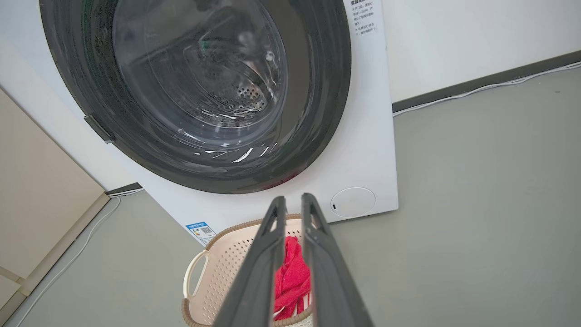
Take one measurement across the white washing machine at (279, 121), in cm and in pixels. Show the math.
Actual size ~ 59.4 cm
Edges: (86, 121), (392, 121)
Size in pixels = 392 - 86 = 306 px
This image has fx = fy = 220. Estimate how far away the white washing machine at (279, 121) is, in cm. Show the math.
Depth = focal length * actual size / size in pixels = 220 * 59.4 / 306 = 42.7 cm
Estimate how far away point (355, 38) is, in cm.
34.5
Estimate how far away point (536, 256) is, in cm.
40.5
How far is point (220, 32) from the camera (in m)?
0.353
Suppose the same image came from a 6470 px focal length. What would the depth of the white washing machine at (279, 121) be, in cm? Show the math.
Depth = focal length * actual size / size in pixels = 6470 * 59.4 / 306 = 1255.9 cm
